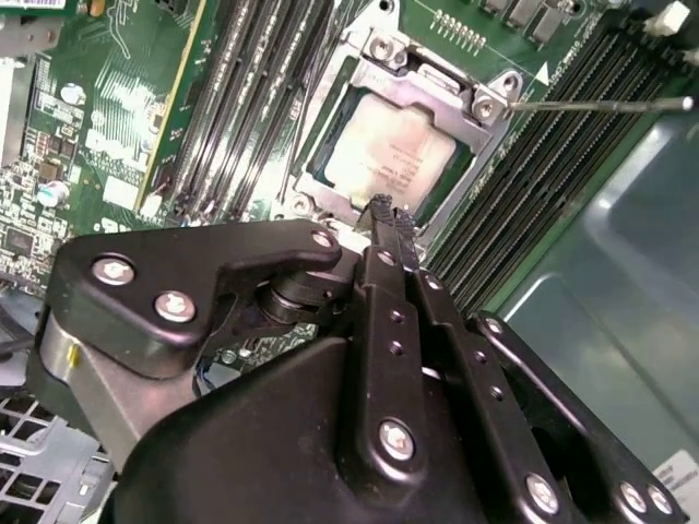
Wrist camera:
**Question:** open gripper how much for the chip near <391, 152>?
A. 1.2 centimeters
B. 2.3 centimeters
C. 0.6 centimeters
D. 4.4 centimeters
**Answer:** D

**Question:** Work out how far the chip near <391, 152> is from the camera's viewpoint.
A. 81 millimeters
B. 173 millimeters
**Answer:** B

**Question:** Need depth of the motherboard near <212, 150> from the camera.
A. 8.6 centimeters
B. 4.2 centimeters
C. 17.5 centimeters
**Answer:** C

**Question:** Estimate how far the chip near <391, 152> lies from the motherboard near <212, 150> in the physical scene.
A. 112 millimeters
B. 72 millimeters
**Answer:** B

